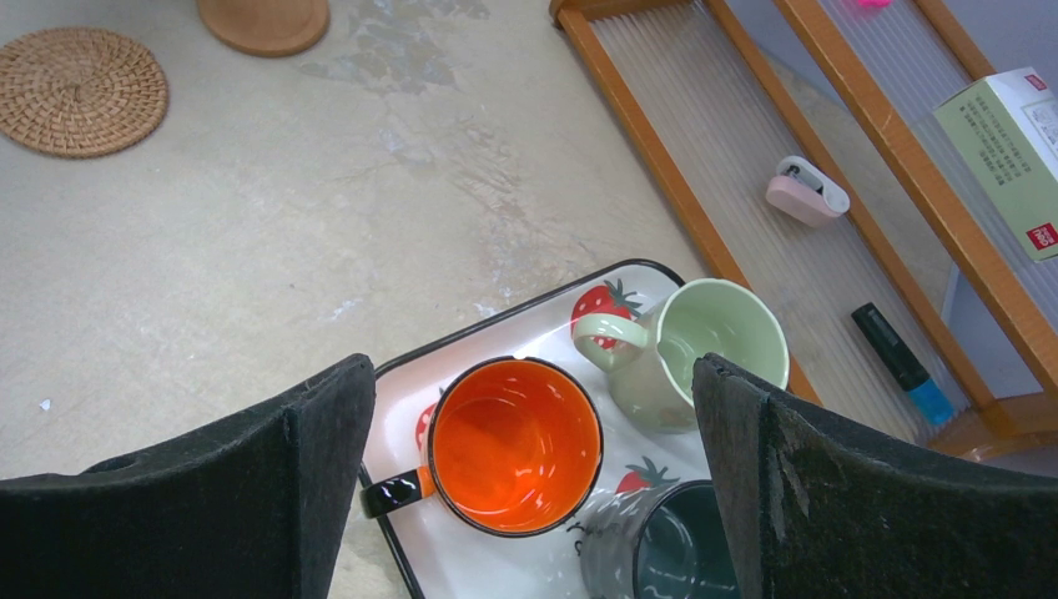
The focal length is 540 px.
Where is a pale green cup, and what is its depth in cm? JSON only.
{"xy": [710, 318], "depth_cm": 35.5}
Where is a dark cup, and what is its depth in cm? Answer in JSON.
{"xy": [655, 555], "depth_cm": 34.8}
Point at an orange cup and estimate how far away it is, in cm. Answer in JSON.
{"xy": [512, 448], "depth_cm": 34.1}
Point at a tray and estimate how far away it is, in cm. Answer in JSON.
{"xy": [457, 562], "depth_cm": 31.8}
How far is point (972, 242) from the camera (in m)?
0.30
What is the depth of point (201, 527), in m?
0.07
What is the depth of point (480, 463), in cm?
33.5
